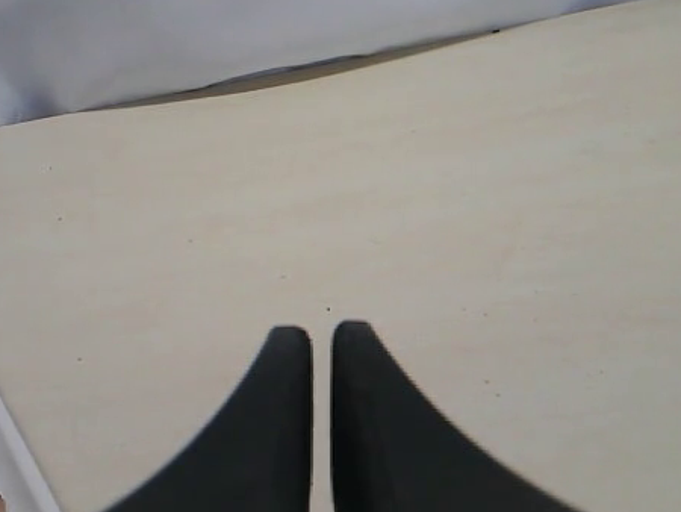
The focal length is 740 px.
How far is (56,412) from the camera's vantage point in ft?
1.232

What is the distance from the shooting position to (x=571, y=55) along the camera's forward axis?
0.603 m

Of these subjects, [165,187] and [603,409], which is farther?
[165,187]

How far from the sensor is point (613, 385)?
13.63 inches

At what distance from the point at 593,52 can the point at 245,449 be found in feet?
1.948

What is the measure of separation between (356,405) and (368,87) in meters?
0.547

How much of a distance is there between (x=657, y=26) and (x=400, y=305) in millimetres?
379

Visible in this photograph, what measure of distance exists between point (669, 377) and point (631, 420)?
0.032m

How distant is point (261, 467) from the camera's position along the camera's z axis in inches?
2.92

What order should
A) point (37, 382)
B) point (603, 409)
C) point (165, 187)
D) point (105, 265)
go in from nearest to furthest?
1. point (603, 409)
2. point (37, 382)
3. point (105, 265)
4. point (165, 187)

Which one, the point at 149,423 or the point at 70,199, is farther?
the point at 70,199

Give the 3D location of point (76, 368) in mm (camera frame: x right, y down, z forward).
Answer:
(-142, 60, 398)

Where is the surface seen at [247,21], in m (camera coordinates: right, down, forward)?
(-0.079, -0.199, 0.619)

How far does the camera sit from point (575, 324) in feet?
1.239

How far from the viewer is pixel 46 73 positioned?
2.079 feet

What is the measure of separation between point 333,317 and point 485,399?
0.275 feet

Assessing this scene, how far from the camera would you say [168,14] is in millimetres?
605

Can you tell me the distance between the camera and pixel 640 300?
38.5 centimetres

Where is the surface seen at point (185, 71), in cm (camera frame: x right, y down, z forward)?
(-13.5, -16.0, 63.5)

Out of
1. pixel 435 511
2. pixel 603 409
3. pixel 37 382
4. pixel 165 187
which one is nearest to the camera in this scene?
pixel 435 511

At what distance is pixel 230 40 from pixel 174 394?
357 millimetres

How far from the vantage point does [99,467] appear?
0.345m

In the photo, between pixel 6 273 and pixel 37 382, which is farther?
pixel 6 273
